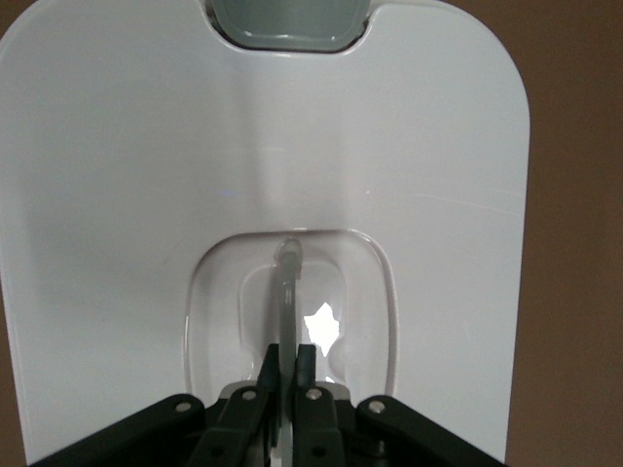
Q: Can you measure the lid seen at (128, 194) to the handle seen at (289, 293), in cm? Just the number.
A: 7.7
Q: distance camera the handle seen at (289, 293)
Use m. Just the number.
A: 0.162
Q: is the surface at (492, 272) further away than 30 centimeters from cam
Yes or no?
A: No
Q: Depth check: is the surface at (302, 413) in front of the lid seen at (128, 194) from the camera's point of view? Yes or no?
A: Yes
